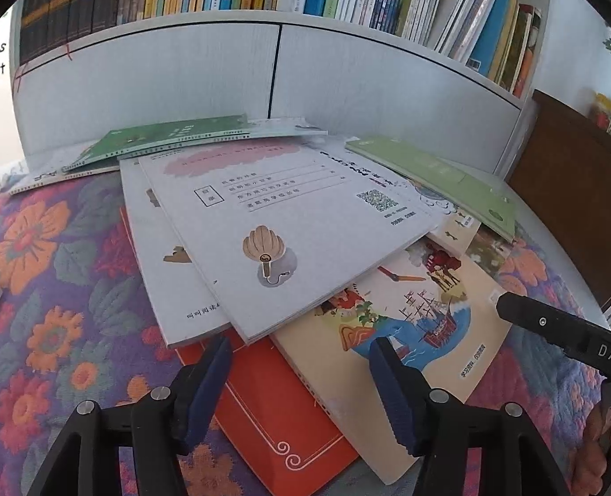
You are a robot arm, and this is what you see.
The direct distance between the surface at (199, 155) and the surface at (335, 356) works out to 20.8 cm.
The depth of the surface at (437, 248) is 19.4 cm.
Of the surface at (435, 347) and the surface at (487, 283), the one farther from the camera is the surface at (487, 283).
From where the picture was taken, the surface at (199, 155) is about 22.8 cm away.
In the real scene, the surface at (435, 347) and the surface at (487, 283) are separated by 9.0 cm, point to point.
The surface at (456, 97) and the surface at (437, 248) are 36.0 cm apart.
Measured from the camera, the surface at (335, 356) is 11.6 cm away.
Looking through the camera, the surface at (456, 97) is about 37.0 cm away.
